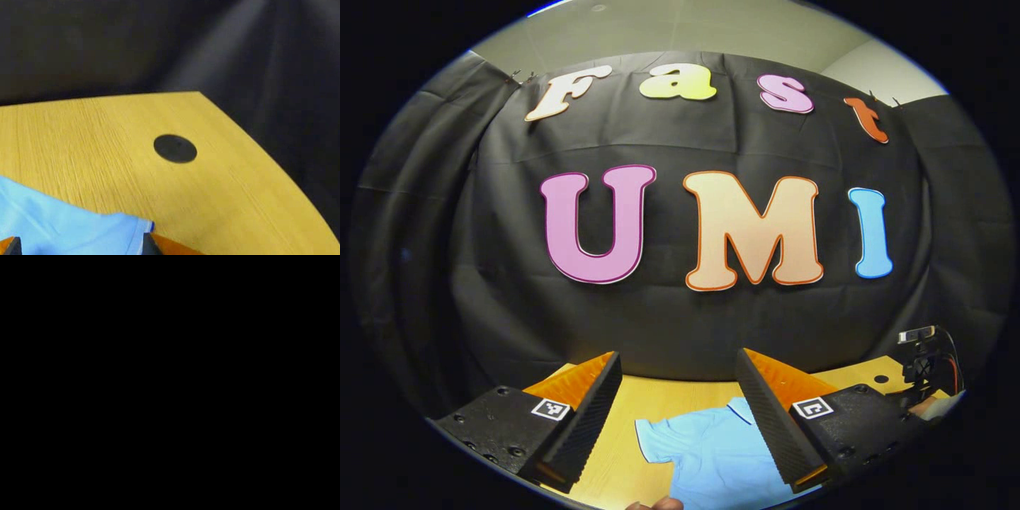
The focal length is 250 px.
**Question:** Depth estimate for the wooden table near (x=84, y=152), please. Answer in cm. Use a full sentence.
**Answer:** In this image, the depth of the wooden table near (x=84, y=152) is roughly 23.9 cm.

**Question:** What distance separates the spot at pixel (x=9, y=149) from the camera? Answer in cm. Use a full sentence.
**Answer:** In camera coordinates, the spot at pixel (x=9, y=149) has a depth of 20.8 cm.

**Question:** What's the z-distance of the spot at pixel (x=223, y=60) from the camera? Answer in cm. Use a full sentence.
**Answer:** The photo places the spot at pixel (x=223, y=60) at a depth of 49.9 cm.

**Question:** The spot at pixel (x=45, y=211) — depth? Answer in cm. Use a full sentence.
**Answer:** The scene depth at the spot at pixel (x=45, y=211) is 16.6 cm.

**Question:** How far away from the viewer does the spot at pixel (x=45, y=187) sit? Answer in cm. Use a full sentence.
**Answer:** Measured from the camera, the spot at pixel (x=45, y=187) is 18.6 cm away.

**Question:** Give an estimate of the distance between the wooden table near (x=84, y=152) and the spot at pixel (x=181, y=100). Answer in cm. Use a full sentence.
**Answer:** A string stretched from the wooden table near (x=84, y=152) to the spot at pixel (x=181, y=100) would measure 21.4 cm.

